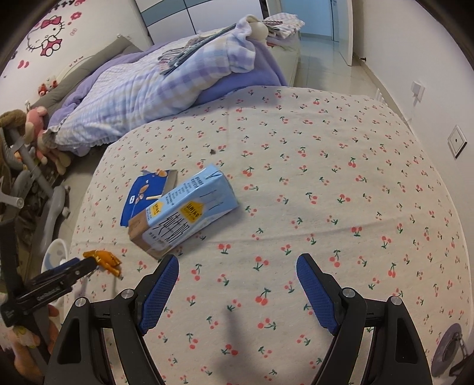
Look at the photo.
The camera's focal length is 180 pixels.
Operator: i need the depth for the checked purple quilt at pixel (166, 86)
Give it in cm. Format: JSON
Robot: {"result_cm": 29.8}
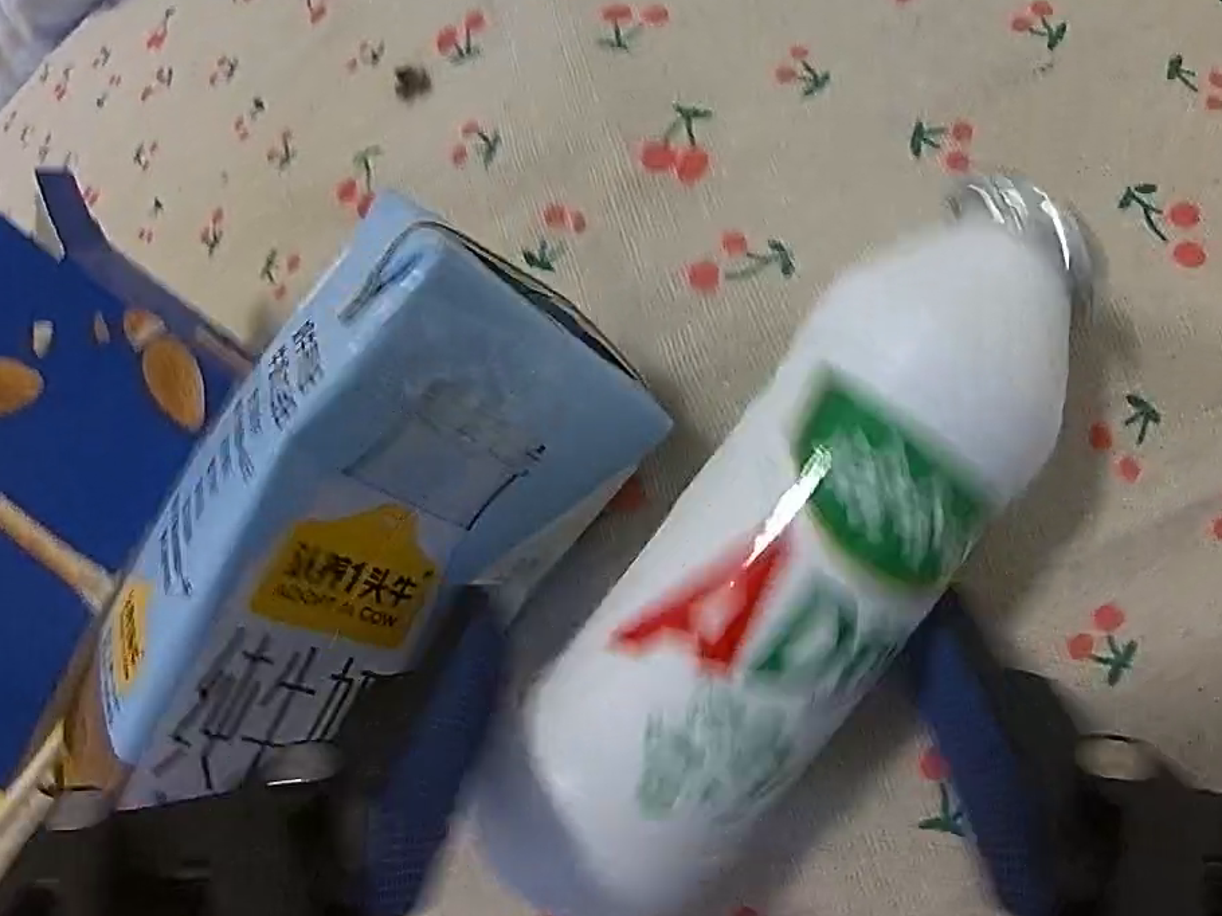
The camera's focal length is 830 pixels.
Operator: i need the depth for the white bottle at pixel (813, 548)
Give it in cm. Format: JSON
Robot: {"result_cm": 9.0}
